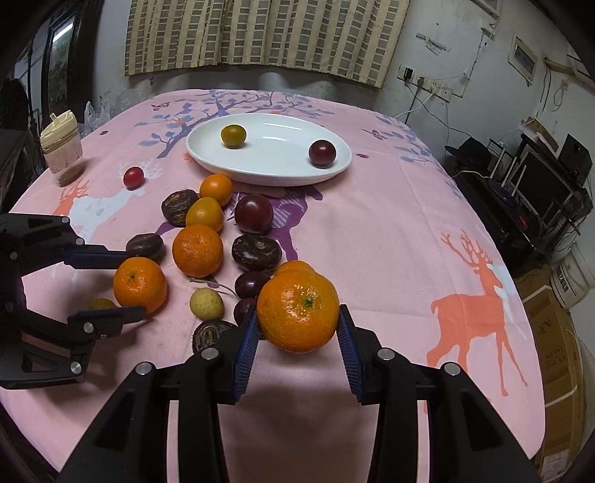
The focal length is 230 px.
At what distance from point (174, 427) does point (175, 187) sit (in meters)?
0.26

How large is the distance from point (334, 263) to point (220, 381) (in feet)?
0.54

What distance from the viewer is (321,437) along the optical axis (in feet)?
0.37

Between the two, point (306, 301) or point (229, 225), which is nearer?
point (306, 301)

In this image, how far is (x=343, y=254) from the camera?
22.5cm

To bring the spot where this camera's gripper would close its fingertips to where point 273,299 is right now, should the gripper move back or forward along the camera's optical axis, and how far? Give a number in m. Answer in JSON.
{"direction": "back", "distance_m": 0.023}

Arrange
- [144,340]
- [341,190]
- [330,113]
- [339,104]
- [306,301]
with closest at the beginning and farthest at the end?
[306,301], [144,340], [341,190], [330,113], [339,104]

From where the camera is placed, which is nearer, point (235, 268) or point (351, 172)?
point (235, 268)

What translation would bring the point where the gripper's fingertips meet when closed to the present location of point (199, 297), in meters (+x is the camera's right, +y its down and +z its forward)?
(-0.071, -0.006, 0.019)

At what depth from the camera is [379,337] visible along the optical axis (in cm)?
16.8

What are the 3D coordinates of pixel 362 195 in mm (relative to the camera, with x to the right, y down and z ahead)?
(87, -80, 300)

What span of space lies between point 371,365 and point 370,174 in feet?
1.09

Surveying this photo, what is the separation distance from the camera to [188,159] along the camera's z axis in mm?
294

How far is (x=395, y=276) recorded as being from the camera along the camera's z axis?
213 mm

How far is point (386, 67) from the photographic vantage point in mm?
715

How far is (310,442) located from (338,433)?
0.066 ft

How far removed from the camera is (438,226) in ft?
0.92

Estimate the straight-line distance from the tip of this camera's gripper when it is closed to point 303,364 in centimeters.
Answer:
4.5

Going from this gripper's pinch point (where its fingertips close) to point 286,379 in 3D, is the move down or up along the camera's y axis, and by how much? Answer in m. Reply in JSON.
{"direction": "down", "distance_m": 0.049}

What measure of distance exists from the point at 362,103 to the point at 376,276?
114.5 cm

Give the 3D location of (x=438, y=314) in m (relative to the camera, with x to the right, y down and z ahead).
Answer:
(0.136, 0.059, 0.188)

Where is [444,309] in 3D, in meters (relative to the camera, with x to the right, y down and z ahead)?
(0.146, 0.057, 0.192)

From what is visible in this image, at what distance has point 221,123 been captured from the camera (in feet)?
1.16

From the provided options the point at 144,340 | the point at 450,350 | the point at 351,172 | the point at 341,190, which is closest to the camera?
the point at 144,340

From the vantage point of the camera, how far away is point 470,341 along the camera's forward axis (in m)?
0.17

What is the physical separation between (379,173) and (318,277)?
30.7 cm

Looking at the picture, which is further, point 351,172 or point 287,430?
point 351,172
